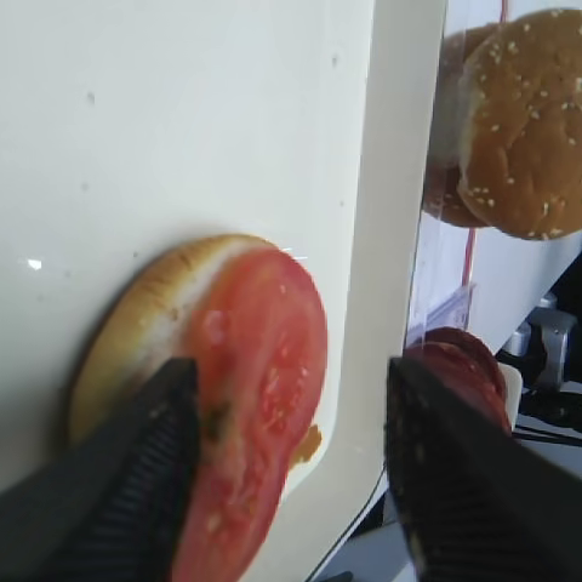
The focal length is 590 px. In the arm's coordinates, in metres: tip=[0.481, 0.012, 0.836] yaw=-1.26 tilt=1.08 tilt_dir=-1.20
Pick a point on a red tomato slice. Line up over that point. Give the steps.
Red tomato slice: at (257, 332)
Spot straight below the gripper: (205, 374)
Error right in the image ≈ 0.020 m
Error up in the image ≈ 0.002 m
Image right, in the arm's axes = (cos(yaw), sin(yaw)) = (cos(-1.26), sin(-1.26)) = (0.306, -0.952)
Image up, in the arm's axes = (-sin(yaw), cos(yaw)) = (0.952, 0.306)
Move = error right * image right + error up * image up = 0.020 * (0.306, -0.952) + 0.002 * (0.952, 0.306) = (0.008, -0.018) m
Goal = tip + move = (0.481, 0.012) + (0.008, -0.018) = (0.489, -0.006) m
Distance to move = sqrt(0.008^2 + (-0.018)^2) = 0.01970 m
Lined up to begin with (within 0.02 m)? 0.01970 < 0.02, so yes
